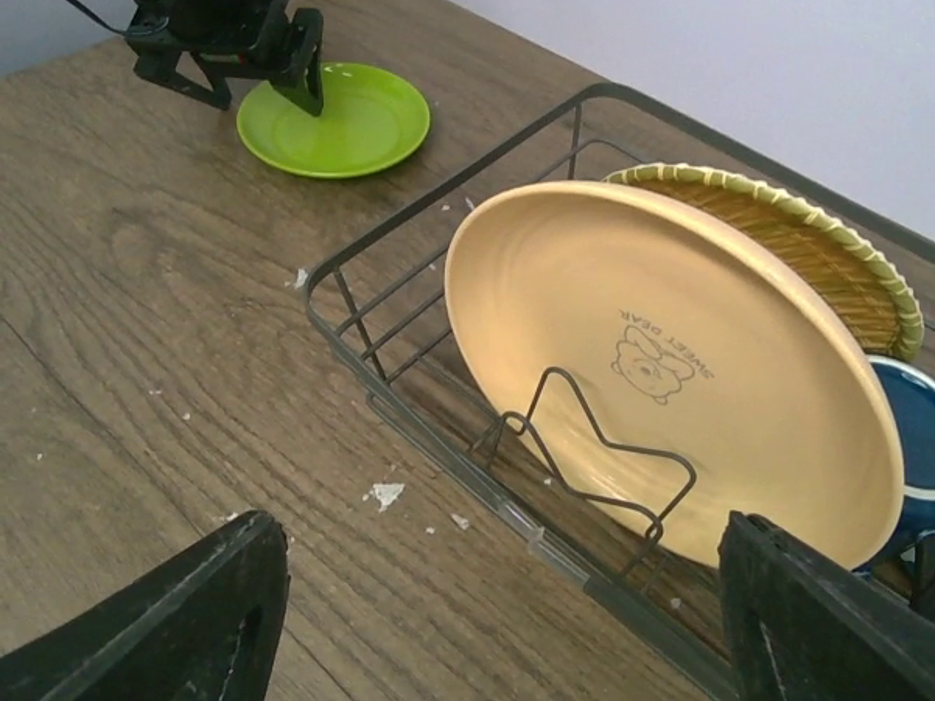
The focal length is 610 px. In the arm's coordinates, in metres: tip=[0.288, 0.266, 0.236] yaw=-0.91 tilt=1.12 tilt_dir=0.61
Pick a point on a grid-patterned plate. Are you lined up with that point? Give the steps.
Grid-patterned plate: at (809, 238)
Spot straight below the gripper: below the picture
Error right in the picture ≈ 0.135 m
Error up in the picture ≈ 0.157 m
Picture right, in the arm's axes = (cos(yaw), sin(yaw)) = (cos(-0.91), sin(-0.91)) = (0.614, -0.790)
Picture up, in the arm's axes = (-sin(yaw), cos(yaw)) = (0.790, 0.614)
Move = error right · picture right + error up · picture up = 0.135 · (0.614, -0.790) + 0.157 · (0.790, 0.614) = (0.207, -0.010) m
New position = tip + move = (0.288, 0.266) + (0.207, -0.010) = (0.495, 0.256) m
Length of the move = √(0.207² + (-0.010)²) = 0.207 m
Lined up (within 0.02 m)? 0.207 ≥ 0.02, so no
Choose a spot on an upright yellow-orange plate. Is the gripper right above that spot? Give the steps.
Upright yellow-orange plate: at (669, 362)
Spot straight below the gripper: below the picture
Error right in the picture ≈ 0.078 m
Error up in the picture ≈ 0.115 m
Picture right, in the arm's axes = (cos(yaw), sin(yaw)) = (cos(-0.91), sin(-0.91)) = (0.614, -0.790)
Picture up, in the arm's axes = (-sin(yaw), cos(yaw)) = (0.790, 0.614)
Move = error right · picture right + error up · picture up = 0.078 · (0.614, -0.790) + 0.115 · (0.790, 0.614) = (0.139, 0.009) m
New position = tip + move = (0.288, 0.266) + (0.139, 0.009) = (0.427, 0.275) m
Length of the move = √(0.139² + 0.009²) = 0.139 m
Lined up (within 0.02 m)? 0.139 ≥ 0.02, so no
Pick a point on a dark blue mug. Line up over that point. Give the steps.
Dark blue mug: at (934, 442)
Spot straight below the gripper: below the picture
Error right in the picture ≈ 0.195 m
Error up in the picture ≈ 0.093 m
Picture right, in the arm's axes = (cos(yaw), sin(yaw)) = (cos(-0.91), sin(-0.91)) = (0.614, -0.790)
Picture up, in the arm's axes = (-sin(yaw), cos(yaw)) = (0.790, 0.614)
Move = error right · picture right + error up · picture up = 0.195 · (0.614, -0.790) + 0.093 · (0.790, 0.614) = (0.193, -0.097) m
New position = tip + move = (0.288, 0.266) + (0.193, -0.097) = (0.481, 0.169) m
Length of the move = √(0.193² + (-0.097)²) = 0.216 m
Lined up before moving (within 0.02 m)? 0.216 ≥ 0.02, so no
